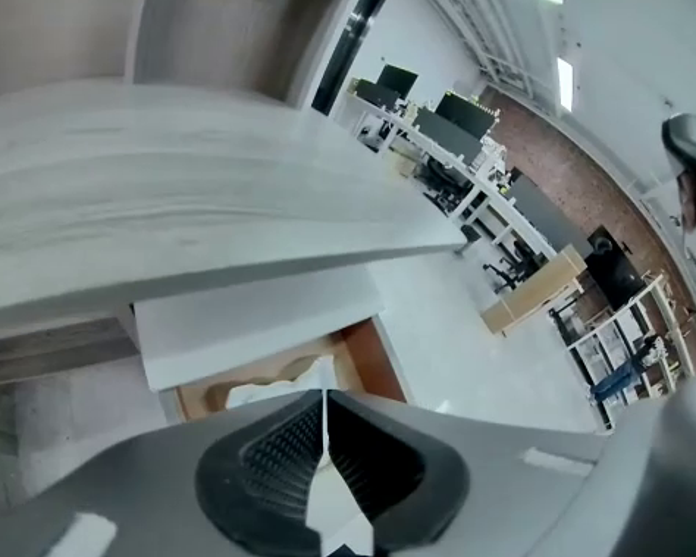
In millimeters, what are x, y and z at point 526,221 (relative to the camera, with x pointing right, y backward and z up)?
(1507, -1592, 477)

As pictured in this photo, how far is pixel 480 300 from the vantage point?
2043mm

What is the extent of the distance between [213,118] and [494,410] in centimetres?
179.2

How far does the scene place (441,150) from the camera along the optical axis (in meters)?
1.983

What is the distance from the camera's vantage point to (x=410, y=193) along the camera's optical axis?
0.779 ft

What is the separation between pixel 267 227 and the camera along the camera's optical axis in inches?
3.46

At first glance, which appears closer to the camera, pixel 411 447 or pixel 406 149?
pixel 411 447

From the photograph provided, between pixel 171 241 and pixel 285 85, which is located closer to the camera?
pixel 171 241

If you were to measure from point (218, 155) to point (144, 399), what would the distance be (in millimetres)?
204

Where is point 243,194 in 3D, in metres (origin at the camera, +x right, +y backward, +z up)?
(-0.049, -0.094, 0.040)

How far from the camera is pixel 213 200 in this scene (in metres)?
0.082

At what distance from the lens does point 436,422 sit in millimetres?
66

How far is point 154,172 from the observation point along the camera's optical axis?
7.4cm

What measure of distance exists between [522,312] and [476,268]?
112.3 cm

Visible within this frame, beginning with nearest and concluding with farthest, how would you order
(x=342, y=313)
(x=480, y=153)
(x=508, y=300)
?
1. (x=342, y=313)
2. (x=508, y=300)
3. (x=480, y=153)

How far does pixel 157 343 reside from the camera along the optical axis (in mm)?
92

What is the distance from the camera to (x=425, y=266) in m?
1.896

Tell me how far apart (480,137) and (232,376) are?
100.53 inches

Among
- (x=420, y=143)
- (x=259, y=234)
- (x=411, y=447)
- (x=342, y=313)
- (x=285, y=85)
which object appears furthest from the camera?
(x=420, y=143)

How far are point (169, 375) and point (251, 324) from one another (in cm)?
5.8

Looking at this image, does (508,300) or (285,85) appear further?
(508,300)

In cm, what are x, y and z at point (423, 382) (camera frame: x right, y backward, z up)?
(41.2, -109.9, -55.3)

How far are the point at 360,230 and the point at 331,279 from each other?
75mm
